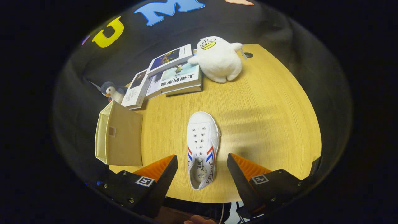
(1) Test: the white canvas shoe at column 202, row 148 width greater than 3.6cm?
[A] No
[B] Yes
Solution: B
(2) please estimate depth for the white plush duck at column 217, row 59
[A] 26cm
[B] 51cm
[C] 100cm
[D] 196cm
Solution: A
(3) Which is further off, the white canvas shoe at column 202, row 148 or the beige fabric storage box at column 120, row 138?
[A] the beige fabric storage box
[B] the white canvas shoe
Solution: A
(4) From the beige fabric storage box at column 120, row 138, how far is the white plush duck at column 217, row 59?
[A] 12cm
[B] 29cm
[C] 45cm
[D] 18cm
Solution: C
